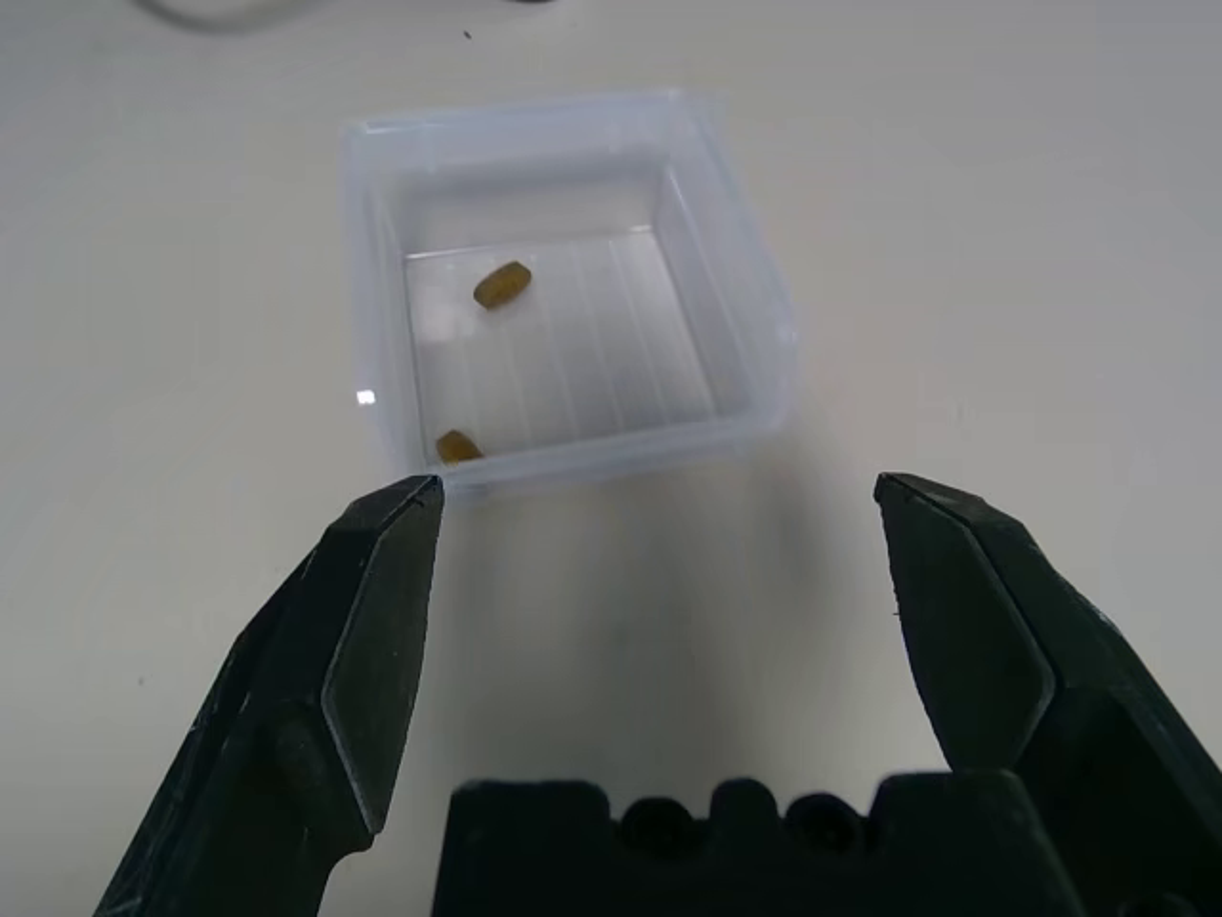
Is the box more than 8 cm wide, edge to edge? Return a boolean.
True
If I drew a straight line from the box to the medicine, how long would it be? Answer in a sentence.
The segment joining the box and the medicine has a length of 7.2 cm.
please estimate depth for the medicine
Answer in a sentence.
The distance from the camera to the medicine comes out to 21.1 cm.
